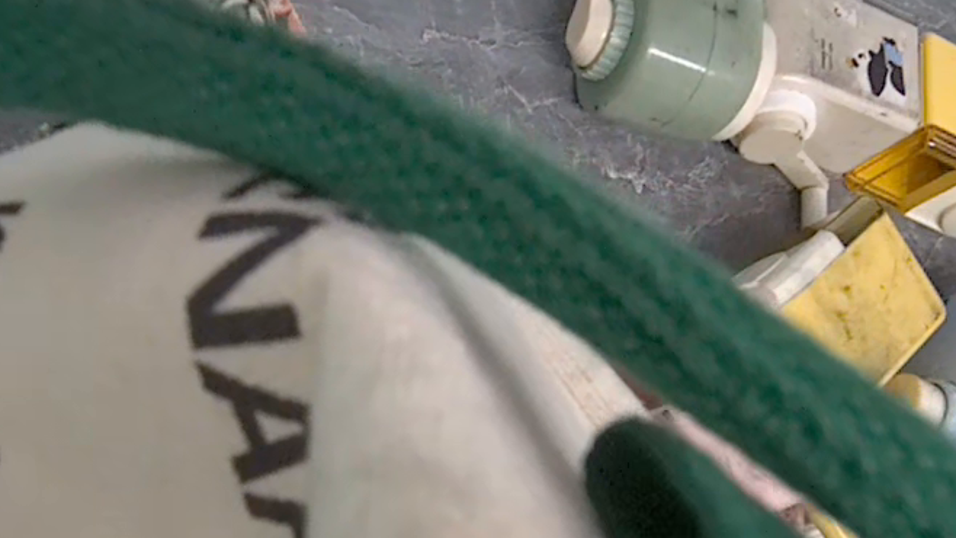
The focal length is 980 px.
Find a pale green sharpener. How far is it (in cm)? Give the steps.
Position in the image: (669, 79)
Opposite edges: (606, 19), (764, 1)
Apparent span = √((764 - 606)² + (19 - 1)²) = 159 px
Real span ≈ 6.7 cm
Distance from the camera = focal length × real span / apparent span = 980 × 6.7 / 159 = 41.3 cm
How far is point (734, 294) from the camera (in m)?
0.075
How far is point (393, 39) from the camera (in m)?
0.400
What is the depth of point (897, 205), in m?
0.453
